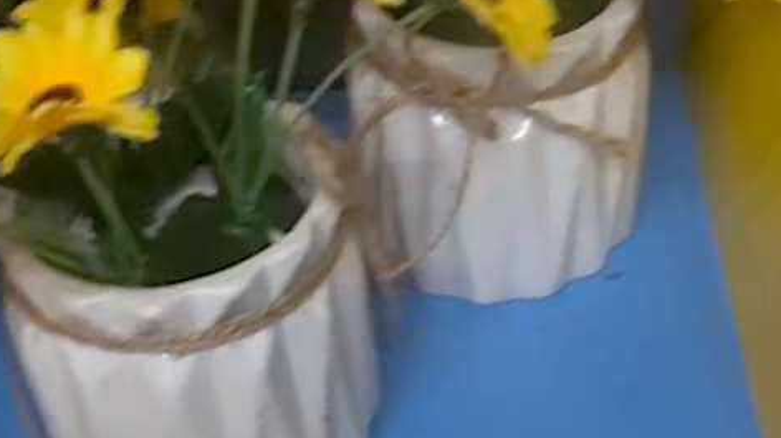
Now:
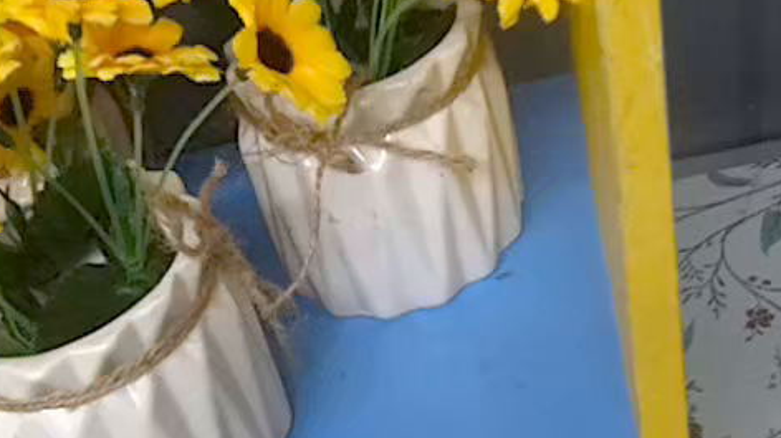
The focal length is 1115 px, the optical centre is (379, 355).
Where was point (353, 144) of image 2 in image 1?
[496, 107]
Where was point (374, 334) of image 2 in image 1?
[468, 319]
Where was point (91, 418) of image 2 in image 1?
[199, 370]
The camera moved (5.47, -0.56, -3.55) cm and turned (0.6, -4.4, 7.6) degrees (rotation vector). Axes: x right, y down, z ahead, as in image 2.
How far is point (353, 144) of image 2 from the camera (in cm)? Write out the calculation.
Match in image 1: (496, 107)
Lens distortion: small, but non-square pixels can throw off triangulation
Estimated depth ≈ 33.6 cm
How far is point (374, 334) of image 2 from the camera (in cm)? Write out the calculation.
Match in image 1: (468, 319)
Lens distortion: small
Corrected for the turn = (468, 319) rotated by (-0.6, 4.4, -7.6) degrees = (550, 313)
Disparity in x = 550 − 374 = 176 px
Pixels from centre = 550 − 379 = 171 px
Depth = (focal length × move right − pixels from centre × move ahead) ÷ disparity = (1115 × 5.47 − 171 × (-3.55)) ÷ 176 = (6099.05 − (-607.05)) ÷ 176 = 6706.1 ÷ 176 = 38.1 cm
